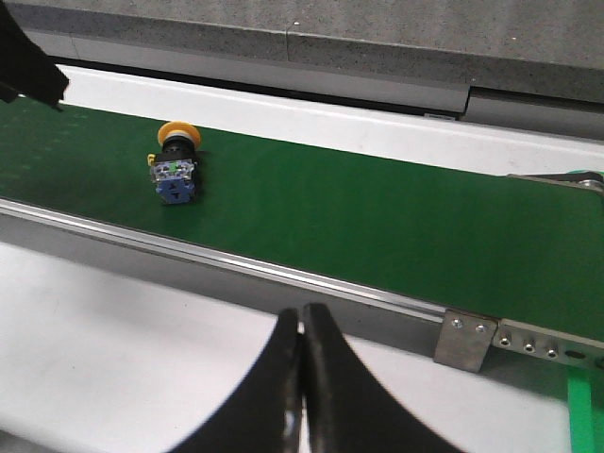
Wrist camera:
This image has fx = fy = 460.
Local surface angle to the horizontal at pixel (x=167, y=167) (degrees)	3
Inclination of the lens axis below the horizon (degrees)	46
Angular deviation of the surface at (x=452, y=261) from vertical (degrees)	89
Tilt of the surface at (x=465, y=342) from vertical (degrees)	2
